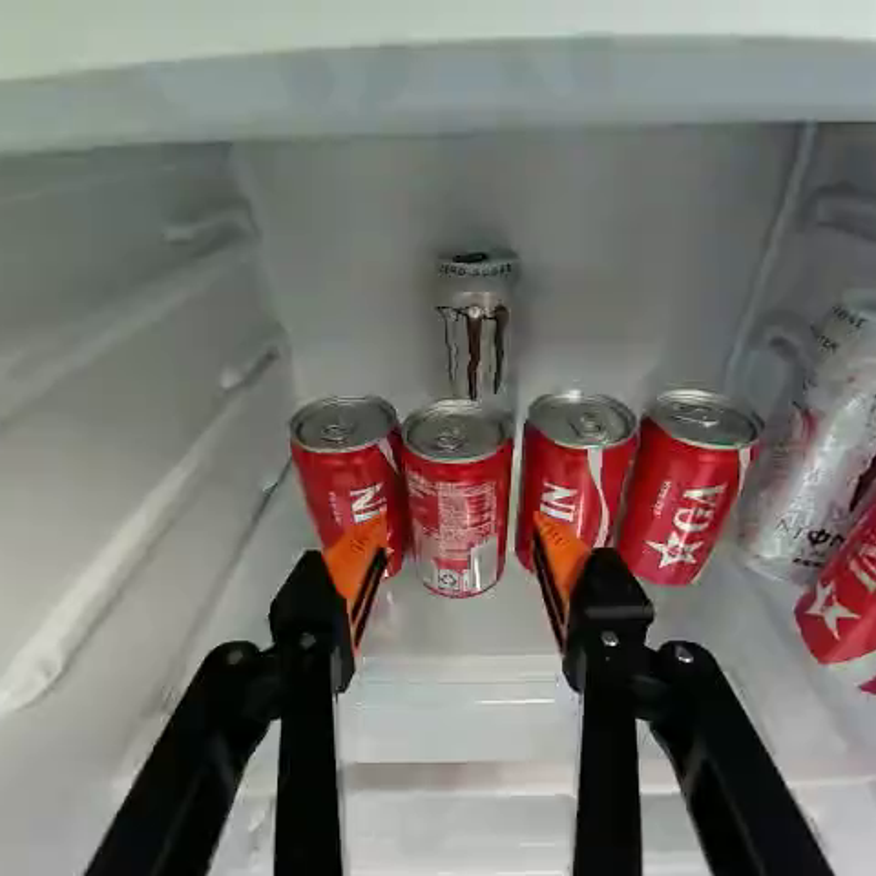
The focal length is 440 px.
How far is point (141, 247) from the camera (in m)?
0.205
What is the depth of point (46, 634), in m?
0.155
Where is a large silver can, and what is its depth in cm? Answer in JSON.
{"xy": [477, 281], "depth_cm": 27.2}
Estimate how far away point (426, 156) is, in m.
0.286
